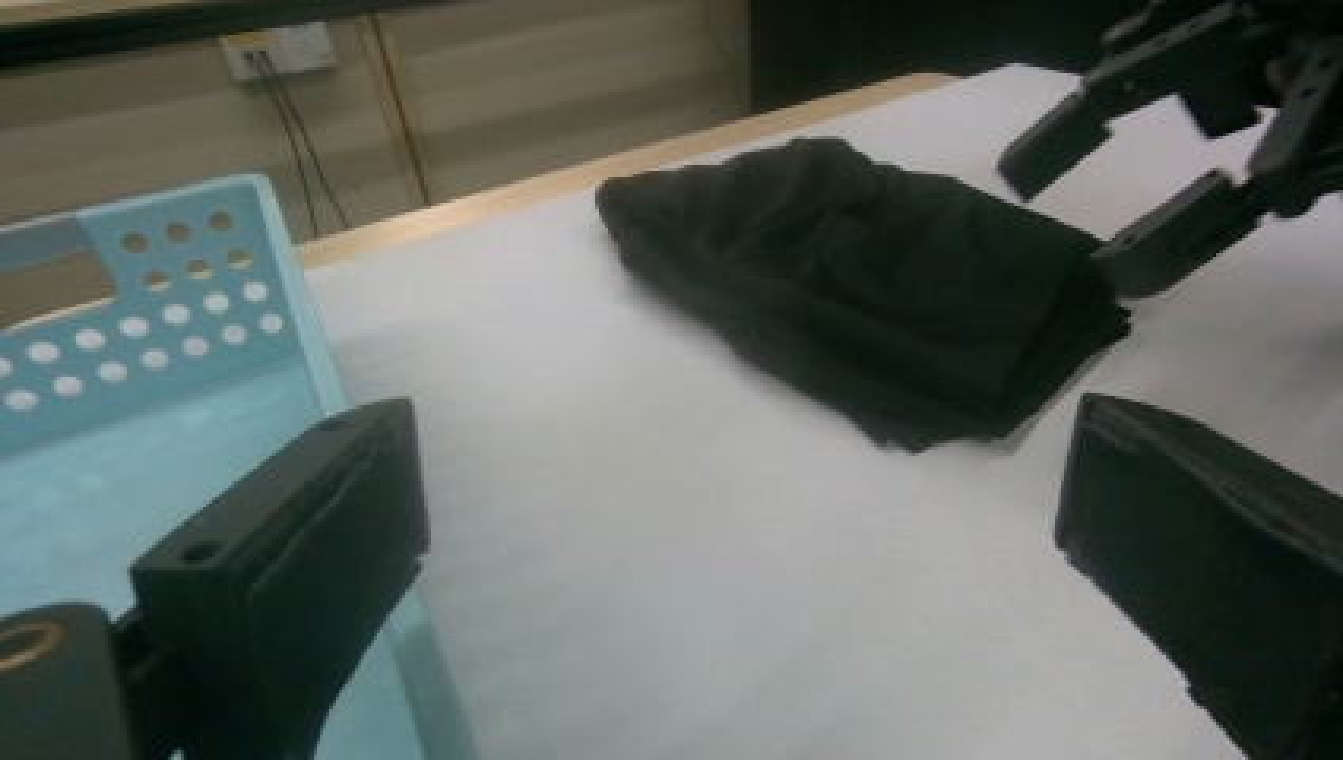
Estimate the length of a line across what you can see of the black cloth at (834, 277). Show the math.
Real span: about 23.9 cm
Opposite edges: (604, 184), (1068, 372)
Apparent span = sqrt((1068 - 604)^2 + (372 - 184)^2) = 501 px
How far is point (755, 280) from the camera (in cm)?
28.7
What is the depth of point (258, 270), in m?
0.286
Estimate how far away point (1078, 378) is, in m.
0.268
